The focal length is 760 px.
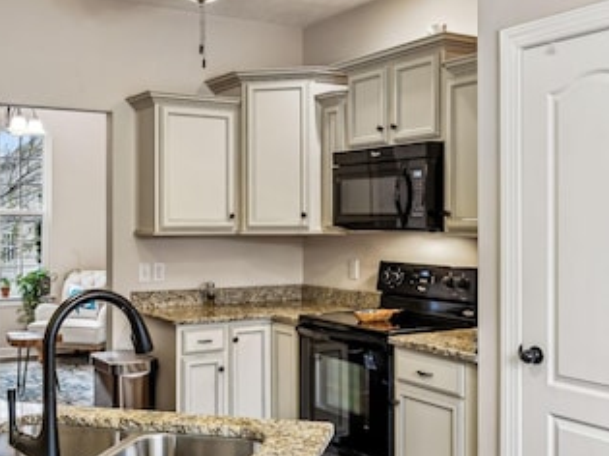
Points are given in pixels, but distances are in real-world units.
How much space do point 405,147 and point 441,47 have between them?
0.49m

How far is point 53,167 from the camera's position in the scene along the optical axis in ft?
25.6

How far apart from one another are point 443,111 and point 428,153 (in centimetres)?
20

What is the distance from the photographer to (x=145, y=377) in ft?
13.4

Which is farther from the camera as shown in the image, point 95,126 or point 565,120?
point 95,126

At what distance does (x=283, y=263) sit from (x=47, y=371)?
352 centimetres

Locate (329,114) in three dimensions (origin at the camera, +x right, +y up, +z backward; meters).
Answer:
(0.14, 0.64, -4.31)

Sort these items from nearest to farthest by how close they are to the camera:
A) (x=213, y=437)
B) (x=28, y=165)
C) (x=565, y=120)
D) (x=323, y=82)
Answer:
(x=213, y=437) < (x=565, y=120) < (x=323, y=82) < (x=28, y=165)

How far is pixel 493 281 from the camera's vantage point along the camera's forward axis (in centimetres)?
280

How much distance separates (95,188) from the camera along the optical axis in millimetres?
8016

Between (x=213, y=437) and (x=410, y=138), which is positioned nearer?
(x=213, y=437)

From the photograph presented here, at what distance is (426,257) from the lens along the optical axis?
13.4ft

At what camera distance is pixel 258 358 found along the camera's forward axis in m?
4.16

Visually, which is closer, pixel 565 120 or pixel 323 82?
pixel 565 120

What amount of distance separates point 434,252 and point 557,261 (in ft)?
4.84

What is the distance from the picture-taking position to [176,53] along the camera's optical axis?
4.59 m

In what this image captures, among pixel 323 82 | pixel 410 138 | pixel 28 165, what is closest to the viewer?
pixel 410 138

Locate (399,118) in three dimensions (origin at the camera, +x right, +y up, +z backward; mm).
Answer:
(461, 537, -3759)

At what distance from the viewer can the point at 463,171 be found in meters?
3.41

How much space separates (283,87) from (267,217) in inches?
29.5

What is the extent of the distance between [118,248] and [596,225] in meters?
2.79

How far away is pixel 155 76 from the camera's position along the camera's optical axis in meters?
4.52

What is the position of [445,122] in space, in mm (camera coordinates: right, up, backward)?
(636, 478, -3483)
